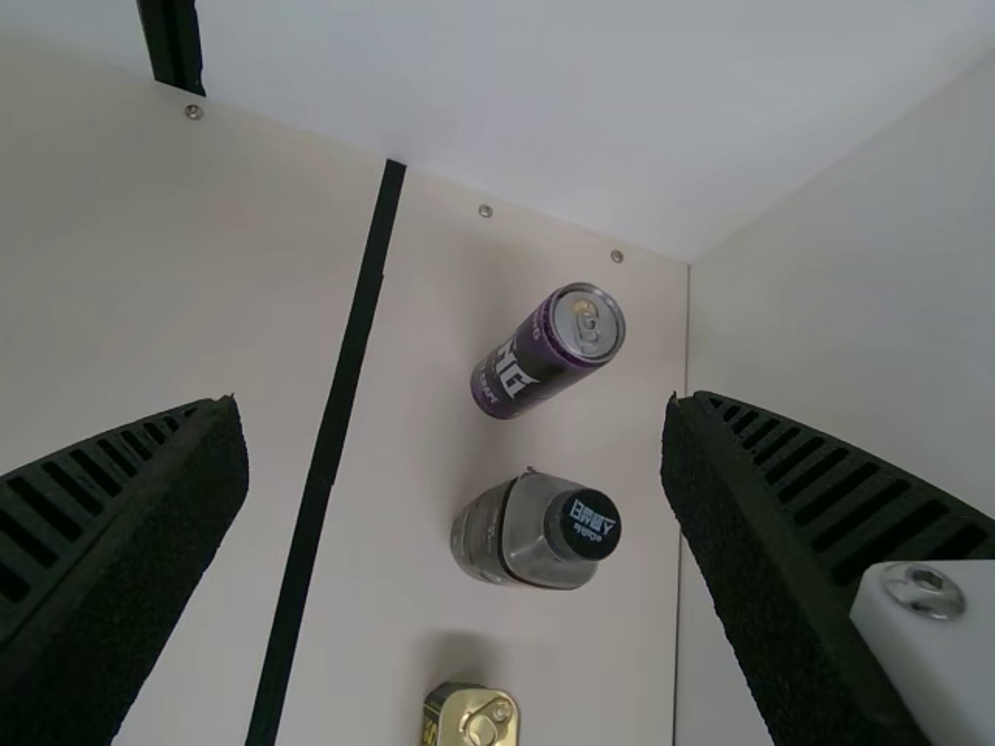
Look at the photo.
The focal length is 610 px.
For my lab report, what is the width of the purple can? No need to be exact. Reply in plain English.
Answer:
The physical width of the purple can comes out to 5 cm.
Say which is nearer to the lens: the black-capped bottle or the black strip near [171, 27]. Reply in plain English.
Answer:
For the black-capped bottle versus the black strip near [171, 27], closer to the camera is the black-capped bottle.
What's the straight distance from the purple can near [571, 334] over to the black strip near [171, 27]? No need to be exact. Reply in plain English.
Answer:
The distance from the purple can near [571, 334] to the black strip near [171, 27] is 37 cm.
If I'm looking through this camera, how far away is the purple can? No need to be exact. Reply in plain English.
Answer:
The image puts the purple can at a depth of 38 cm.
